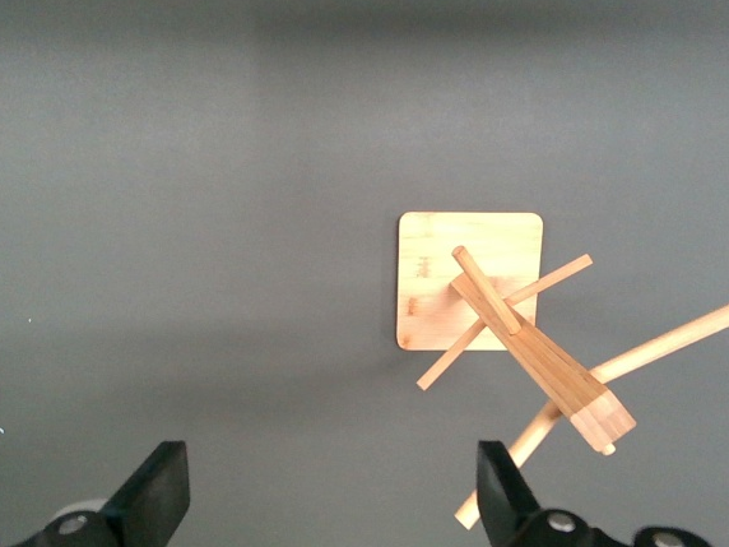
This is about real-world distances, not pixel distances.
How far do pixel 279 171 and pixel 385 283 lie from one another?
0.174m

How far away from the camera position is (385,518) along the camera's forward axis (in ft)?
2.057

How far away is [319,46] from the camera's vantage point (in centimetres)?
52.8

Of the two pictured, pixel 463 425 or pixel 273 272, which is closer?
pixel 273 272

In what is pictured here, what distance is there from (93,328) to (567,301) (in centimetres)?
56.3

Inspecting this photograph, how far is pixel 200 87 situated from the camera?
1.751 feet

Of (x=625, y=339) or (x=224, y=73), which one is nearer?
(x=224, y=73)

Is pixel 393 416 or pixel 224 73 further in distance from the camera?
pixel 393 416

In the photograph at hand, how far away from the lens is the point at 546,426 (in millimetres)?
266

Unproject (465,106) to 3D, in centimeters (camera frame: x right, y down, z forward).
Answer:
(11.0, -18.2, 54.1)

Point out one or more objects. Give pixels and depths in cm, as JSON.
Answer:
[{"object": "wooden rack", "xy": [518, 341], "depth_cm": 33.9}]

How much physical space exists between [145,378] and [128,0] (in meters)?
0.422

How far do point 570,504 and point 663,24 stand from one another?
571 millimetres

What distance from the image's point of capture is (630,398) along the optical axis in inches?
23.78

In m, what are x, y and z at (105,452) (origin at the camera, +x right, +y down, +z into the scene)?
(-0.326, 0.224, 0.605)

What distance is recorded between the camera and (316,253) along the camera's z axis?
0.567 meters

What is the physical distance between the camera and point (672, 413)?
0.608 meters

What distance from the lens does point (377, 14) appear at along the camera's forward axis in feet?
1.720
